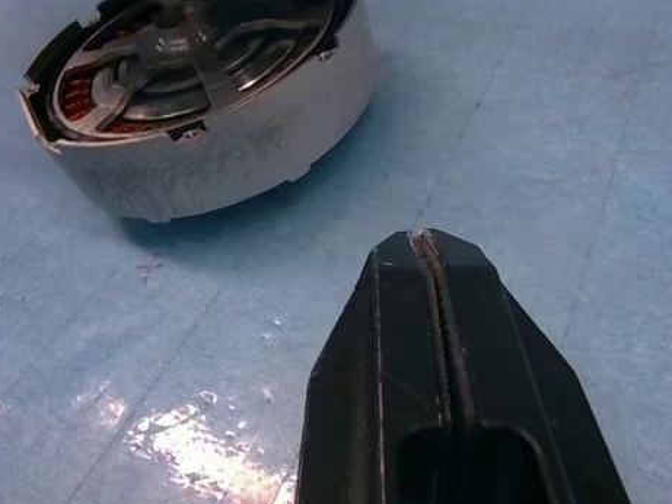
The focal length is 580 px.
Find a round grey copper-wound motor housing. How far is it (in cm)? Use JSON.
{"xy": [245, 127], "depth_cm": 12.6}
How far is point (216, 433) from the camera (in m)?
0.113
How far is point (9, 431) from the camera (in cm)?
12.3
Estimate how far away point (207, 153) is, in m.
0.126
